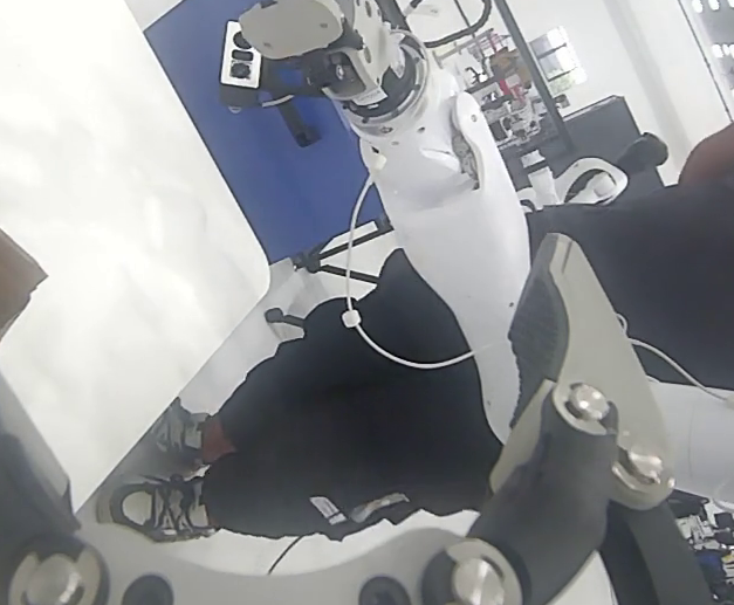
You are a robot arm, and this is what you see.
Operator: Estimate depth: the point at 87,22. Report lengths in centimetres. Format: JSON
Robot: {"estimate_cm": 55.2}
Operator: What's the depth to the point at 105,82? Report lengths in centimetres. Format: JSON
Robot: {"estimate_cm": 55.2}
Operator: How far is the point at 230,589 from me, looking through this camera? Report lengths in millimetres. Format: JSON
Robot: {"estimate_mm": 63}
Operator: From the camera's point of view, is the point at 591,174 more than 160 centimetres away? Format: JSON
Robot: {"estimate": true}
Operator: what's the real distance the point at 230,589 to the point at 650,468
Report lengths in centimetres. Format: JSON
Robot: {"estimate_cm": 6.3}
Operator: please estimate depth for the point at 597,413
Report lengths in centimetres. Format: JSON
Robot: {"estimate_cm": 9.0}
